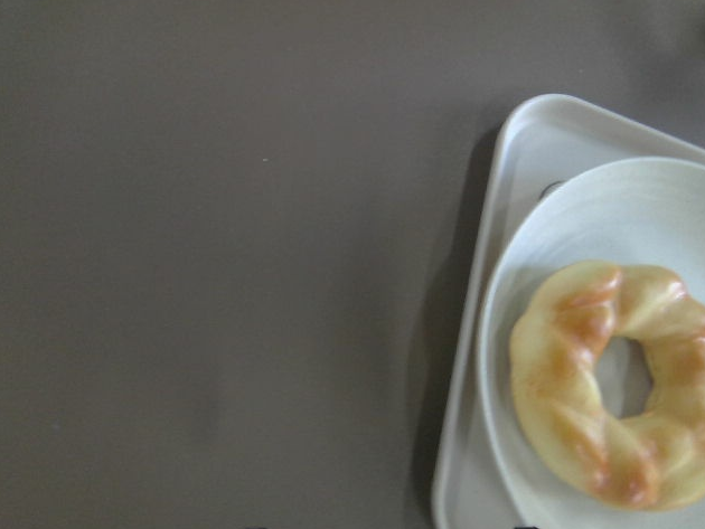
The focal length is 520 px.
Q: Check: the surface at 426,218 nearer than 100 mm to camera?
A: nope
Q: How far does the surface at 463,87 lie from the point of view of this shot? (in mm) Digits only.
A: 253
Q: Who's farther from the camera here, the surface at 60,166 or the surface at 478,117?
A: surface at 478,117
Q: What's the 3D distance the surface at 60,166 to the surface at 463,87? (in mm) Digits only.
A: 181
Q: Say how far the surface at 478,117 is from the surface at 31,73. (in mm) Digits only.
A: 194
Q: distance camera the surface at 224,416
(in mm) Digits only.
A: 198
